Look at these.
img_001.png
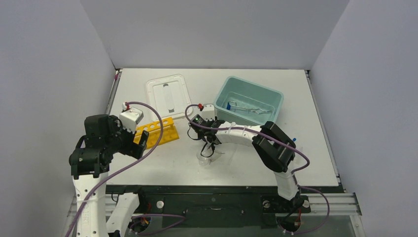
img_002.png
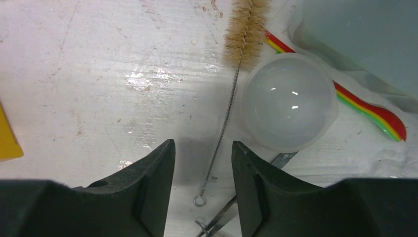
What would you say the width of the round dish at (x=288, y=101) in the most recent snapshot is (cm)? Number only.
6.5

